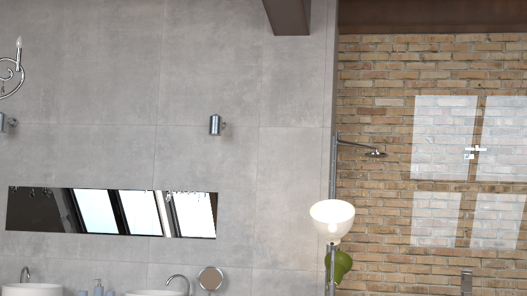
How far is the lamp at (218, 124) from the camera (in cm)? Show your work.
Opposite edges: (216, 113), (216, 136)
True span ≈ 17.7 cm
Apparent span = 136 − 113 = 23 px
Focal length ≈ 570 px
Depth = focal length × true span ÷ apparent span = 570 × 17.7 ÷ 23 = 438.7 cm
